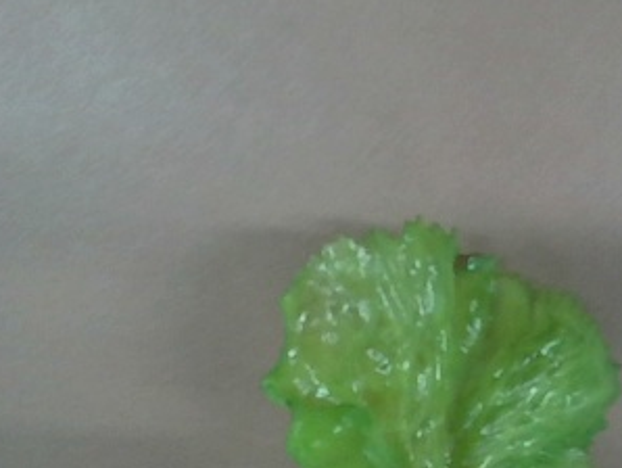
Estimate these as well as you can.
1. What's the camera's distance to pixel <399, 199>?
1) 60mm 2) 138mm 3) 209mm 4) 91mm
3
2. Need depth of pixel <610, 347> from the camera.
1) 207mm 2) 406mm
1
3. So how far away from us is pixel <385, 197> in this picture?
1) 444mm 2) 209mm
2
4. Find the distance between the crinkled leaf at <443, 406> and the camera.
1) 309mm 2) 153mm
2
5. How far is pixel <201, 90> from where the picture was taken?
1) 396mm 2) 212mm
2
6. Of pixel <362, 347> and pixel <207, 32>, which lies nearer to the camera?
1) pixel <207, 32> 2) pixel <362, 347>
2
7. Tell me the distance between pixel <207, 32> and the crinkled leaf at <443, 406>.
1) 15mm 2) 57mm 3) 29mm 4) 112mm
4
8. Can you tell if pixel <426, 343> is more than 100mm away from the camera?
1) Yes 2) No
1
